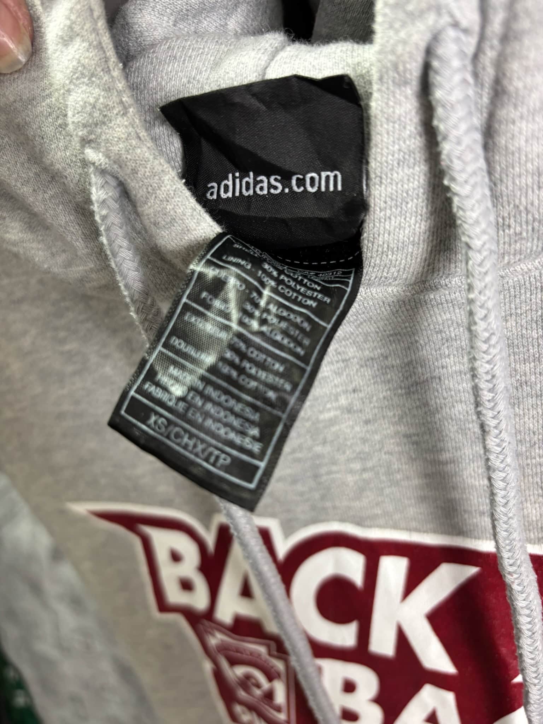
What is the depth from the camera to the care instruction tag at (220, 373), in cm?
12.5
